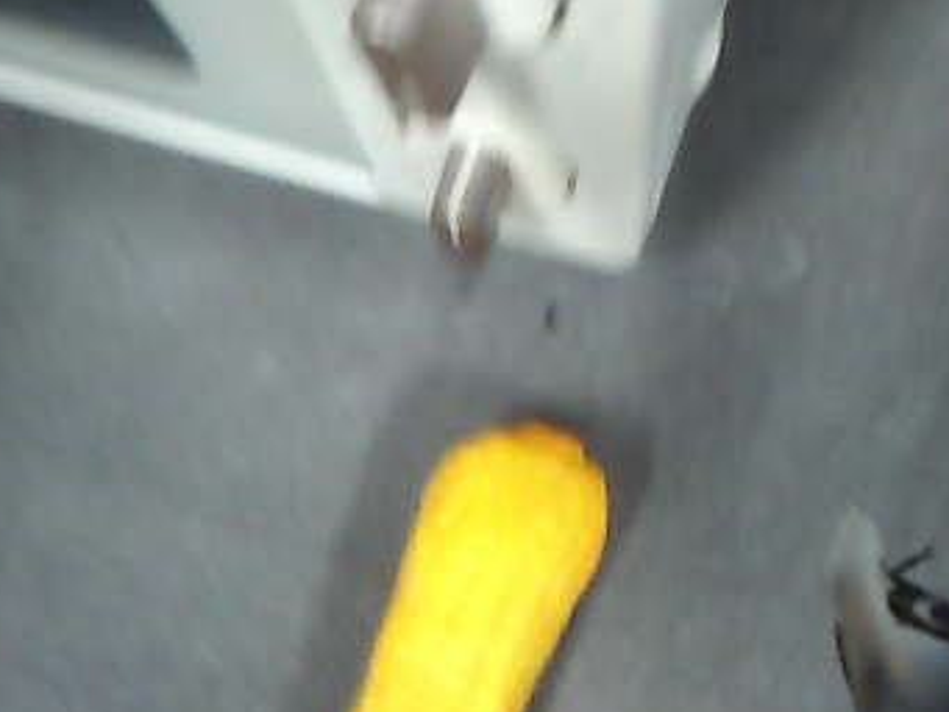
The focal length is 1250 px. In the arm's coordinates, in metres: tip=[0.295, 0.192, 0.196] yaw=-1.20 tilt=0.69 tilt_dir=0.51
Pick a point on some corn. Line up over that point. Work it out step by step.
Corn: pixel (507, 529)
Going straight down, the gripper lands at: (493, 670)
Gap right in the image ≈ 0.003 m
Gap up in the image ≈ 0.031 m
Image right, in the arm's axes = (cos(yaw), sin(yaw)) = (cos(-1.20), sin(-1.20)) = (0.362, -0.932)
Image up, in the arm's axes = (-sin(yaw), cos(yaw)) = (0.932, 0.362)
Move = gap right × image right + gap up × image up = 0.003 × (0.362, -0.932) + 0.031 × (0.932, 0.362) = (0.030, 0.008) m
New position = tip + move = (0.295, 0.192) + (0.030, 0.008) = (0.325, 0.200) m
Distance to move = √(0.030² + 0.008²) = 0.031 m
Lined up before the move (within 0.02 m)? 0.031 ≥ 0.02, so no
